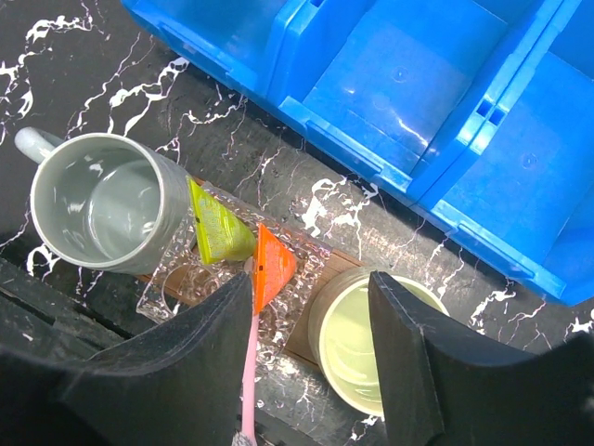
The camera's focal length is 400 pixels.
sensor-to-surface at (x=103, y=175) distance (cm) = 34.2
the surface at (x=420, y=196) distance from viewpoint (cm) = 31.5
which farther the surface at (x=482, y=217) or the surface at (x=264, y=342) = surface at (x=482, y=217)
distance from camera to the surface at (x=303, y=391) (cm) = 36.5
